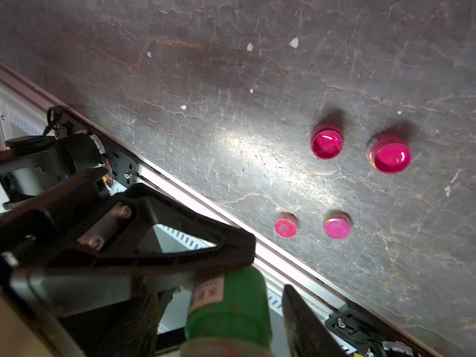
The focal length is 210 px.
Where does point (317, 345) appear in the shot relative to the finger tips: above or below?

below

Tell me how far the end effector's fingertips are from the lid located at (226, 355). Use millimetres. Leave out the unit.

33

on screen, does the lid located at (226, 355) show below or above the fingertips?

below

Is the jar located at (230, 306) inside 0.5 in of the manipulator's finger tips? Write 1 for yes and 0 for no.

0

